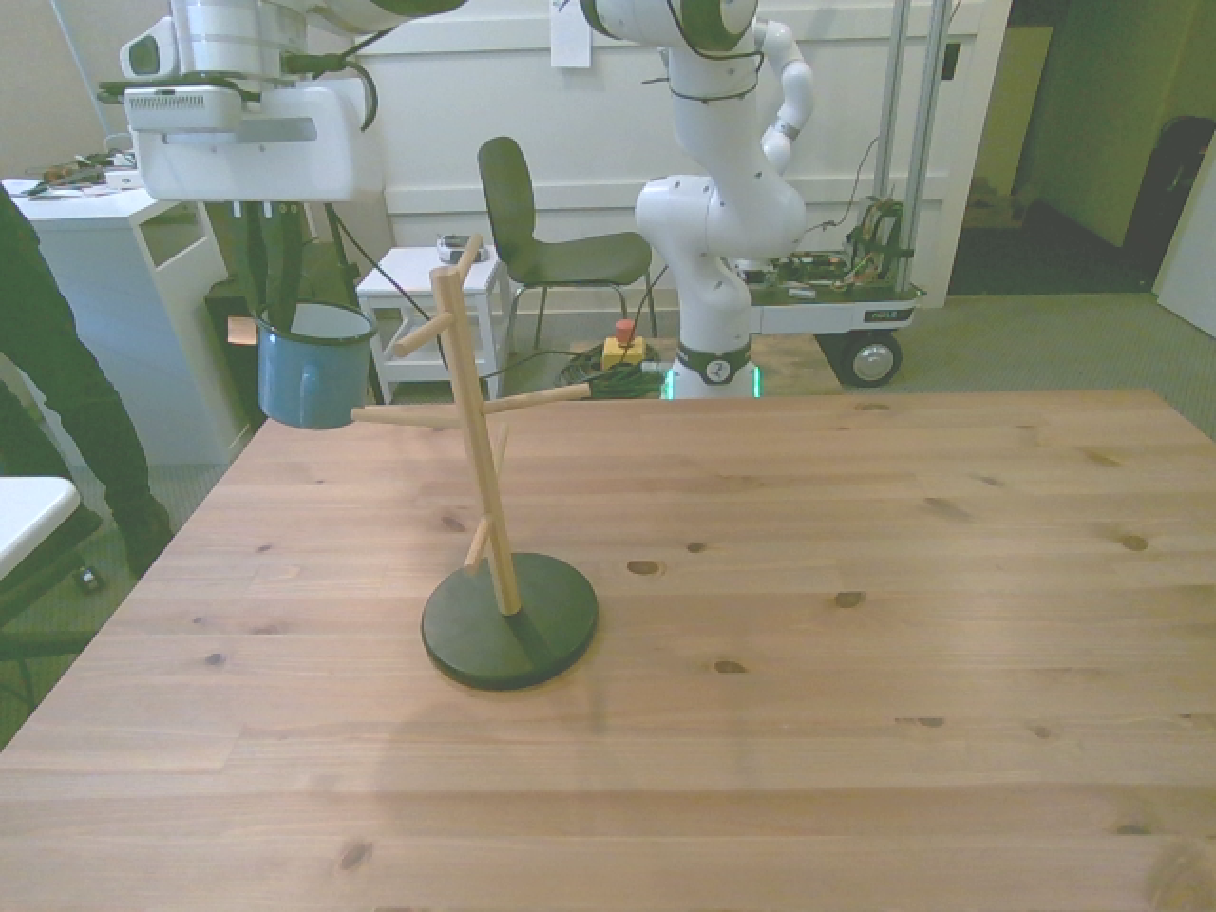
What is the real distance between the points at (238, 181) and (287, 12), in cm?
11.9
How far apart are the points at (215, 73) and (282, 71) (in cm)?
4.2
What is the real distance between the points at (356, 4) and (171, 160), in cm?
17.9
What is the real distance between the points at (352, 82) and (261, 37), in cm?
6.5
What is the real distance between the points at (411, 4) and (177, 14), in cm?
15.1
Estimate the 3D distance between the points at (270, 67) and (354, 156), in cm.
8.2
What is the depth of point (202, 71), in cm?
48.9
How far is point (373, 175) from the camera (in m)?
0.520
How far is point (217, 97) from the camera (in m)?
0.504
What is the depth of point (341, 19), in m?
0.558
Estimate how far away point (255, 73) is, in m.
0.494
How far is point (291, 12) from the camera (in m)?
0.503
